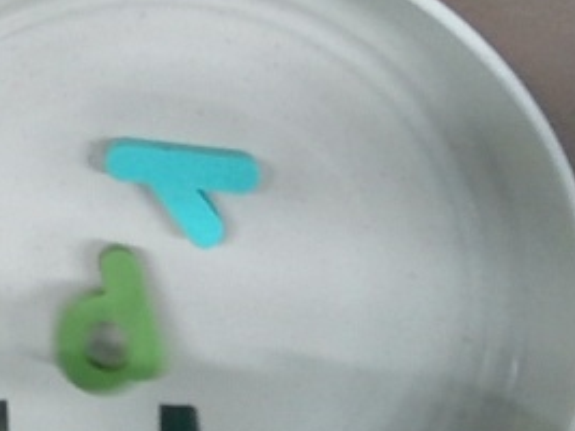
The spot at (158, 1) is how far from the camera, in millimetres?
175
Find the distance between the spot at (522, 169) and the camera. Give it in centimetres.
19.0
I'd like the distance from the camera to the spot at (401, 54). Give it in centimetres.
18.2
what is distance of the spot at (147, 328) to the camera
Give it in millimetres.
202
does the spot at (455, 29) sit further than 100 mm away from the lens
Yes.
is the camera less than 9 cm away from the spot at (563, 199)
No.
